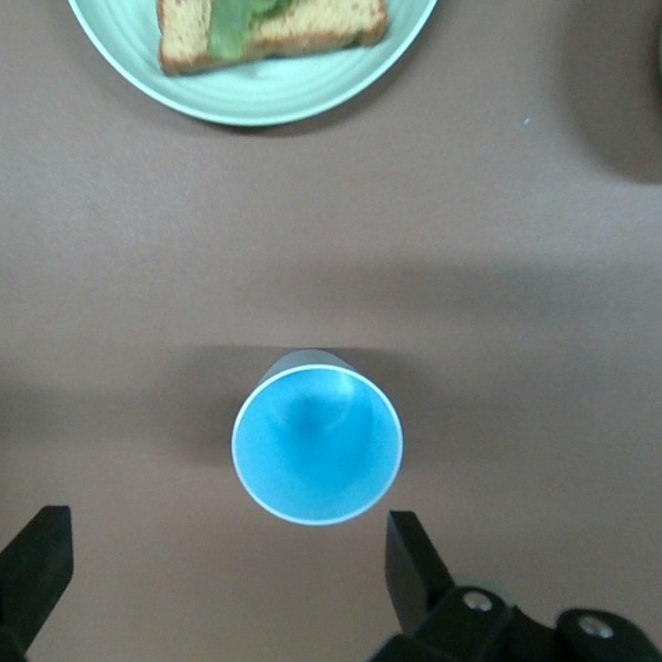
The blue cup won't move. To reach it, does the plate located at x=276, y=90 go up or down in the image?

down

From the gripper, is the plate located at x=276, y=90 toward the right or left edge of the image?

right

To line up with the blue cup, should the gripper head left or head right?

right

